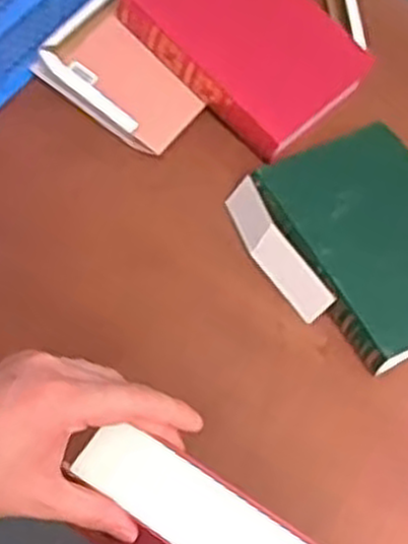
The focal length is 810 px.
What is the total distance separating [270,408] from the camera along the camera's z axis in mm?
892

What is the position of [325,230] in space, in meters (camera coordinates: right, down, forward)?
(0.134, -0.044, 0.928)

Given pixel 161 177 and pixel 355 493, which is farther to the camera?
pixel 161 177

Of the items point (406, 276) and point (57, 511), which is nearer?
point (57, 511)

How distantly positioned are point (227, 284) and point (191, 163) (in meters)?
0.164

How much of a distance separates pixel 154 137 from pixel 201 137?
5.7 centimetres

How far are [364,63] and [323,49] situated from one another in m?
0.055

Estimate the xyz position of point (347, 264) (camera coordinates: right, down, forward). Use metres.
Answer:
(0.156, -0.007, 0.908)

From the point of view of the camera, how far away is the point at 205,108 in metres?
1.033

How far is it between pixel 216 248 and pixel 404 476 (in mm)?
334

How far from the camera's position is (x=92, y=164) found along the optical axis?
102.0cm

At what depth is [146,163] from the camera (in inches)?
40.00

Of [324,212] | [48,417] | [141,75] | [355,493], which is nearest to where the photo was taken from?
[48,417]

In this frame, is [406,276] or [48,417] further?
[406,276]

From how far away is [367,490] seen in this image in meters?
0.849

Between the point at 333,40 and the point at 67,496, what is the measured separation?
2.691 ft

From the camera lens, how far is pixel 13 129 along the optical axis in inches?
40.34

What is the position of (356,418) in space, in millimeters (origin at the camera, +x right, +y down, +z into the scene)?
(165, 159, 877)

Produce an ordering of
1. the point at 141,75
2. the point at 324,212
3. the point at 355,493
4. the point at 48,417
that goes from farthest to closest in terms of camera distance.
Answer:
the point at 141,75
the point at 324,212
the point at 355,493
the point at 48,417

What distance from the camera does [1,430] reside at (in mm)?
403

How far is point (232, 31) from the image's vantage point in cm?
107.2

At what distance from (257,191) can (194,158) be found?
0.342 feet

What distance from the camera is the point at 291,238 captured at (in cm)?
92.5
